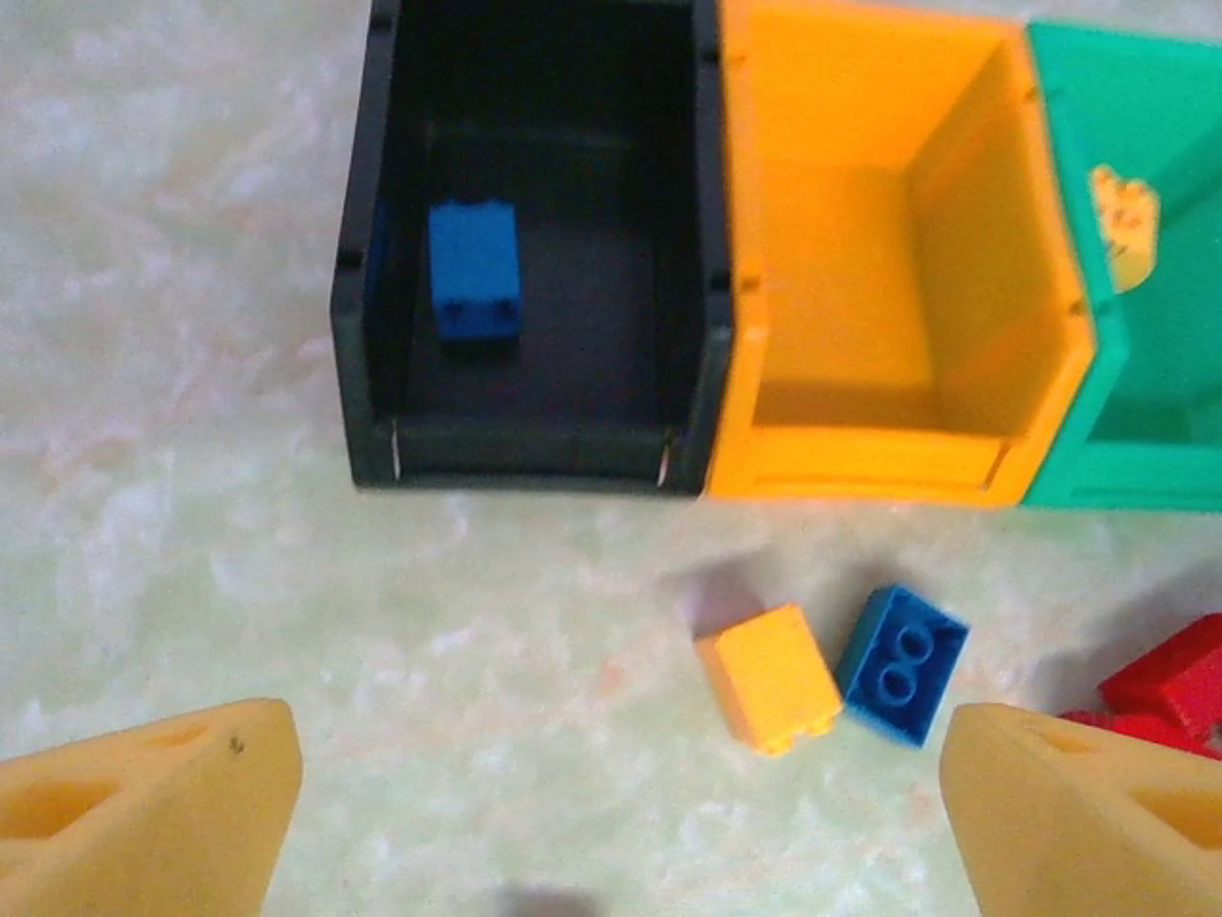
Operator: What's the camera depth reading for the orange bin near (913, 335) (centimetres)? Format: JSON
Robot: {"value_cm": 32.5}
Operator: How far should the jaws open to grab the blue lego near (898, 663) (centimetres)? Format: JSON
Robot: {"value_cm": 3.5}
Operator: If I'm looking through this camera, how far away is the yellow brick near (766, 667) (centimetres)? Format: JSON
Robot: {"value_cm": 24.9}
